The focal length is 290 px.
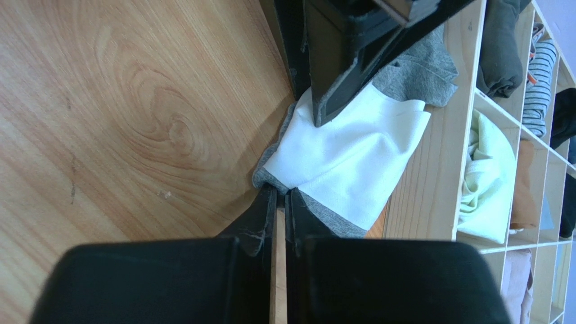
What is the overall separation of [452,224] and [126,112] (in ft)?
0.64

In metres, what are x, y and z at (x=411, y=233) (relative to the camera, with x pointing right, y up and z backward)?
(0.090, -0.052, -0.206)

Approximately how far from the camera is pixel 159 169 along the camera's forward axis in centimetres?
12.1

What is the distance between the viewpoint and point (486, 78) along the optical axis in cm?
22.4

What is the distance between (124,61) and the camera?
11.1cm

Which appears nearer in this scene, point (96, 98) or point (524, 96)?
point (96, 98)

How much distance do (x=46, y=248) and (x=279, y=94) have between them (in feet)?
0.39

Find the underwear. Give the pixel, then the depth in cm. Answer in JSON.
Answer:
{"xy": [339, 155], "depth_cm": 15.2}

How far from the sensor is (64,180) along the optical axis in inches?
4.02

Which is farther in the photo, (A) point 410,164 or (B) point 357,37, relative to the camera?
(A) point 410,164

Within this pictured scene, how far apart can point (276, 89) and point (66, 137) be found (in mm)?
96

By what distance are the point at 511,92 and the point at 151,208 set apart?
0.981ft

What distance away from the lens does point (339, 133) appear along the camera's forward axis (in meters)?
0.16

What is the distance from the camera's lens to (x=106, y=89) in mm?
108

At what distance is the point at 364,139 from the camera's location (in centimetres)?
15.8

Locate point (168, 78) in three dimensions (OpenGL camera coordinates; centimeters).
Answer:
(-4.8, 3.5, -12.1)

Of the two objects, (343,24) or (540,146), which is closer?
(343,24)

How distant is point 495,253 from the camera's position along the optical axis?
248mm
